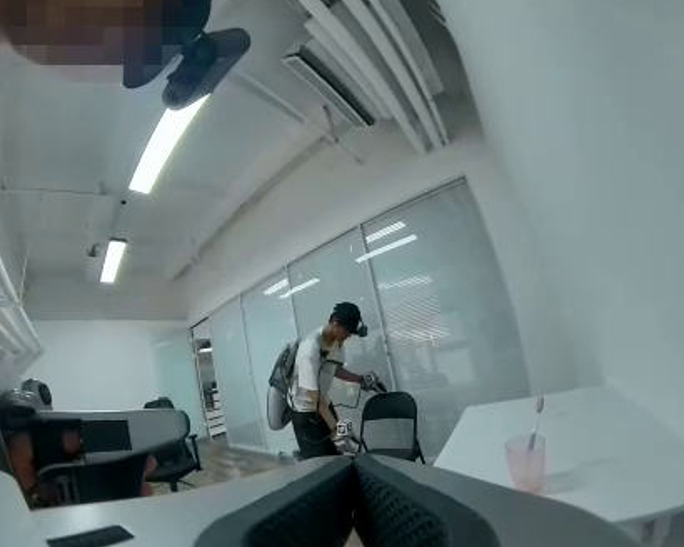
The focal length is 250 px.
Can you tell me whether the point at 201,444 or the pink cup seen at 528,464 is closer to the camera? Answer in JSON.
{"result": "pink cup seen at 528,464"}
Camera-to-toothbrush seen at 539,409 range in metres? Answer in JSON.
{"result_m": 0.36}
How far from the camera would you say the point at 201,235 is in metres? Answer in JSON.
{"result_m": 3.54}
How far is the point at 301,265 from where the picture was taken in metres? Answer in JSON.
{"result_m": 2.88}
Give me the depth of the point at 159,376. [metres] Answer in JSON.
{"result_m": 3.71}
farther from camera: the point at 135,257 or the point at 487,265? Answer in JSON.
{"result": "point at 135,257"}
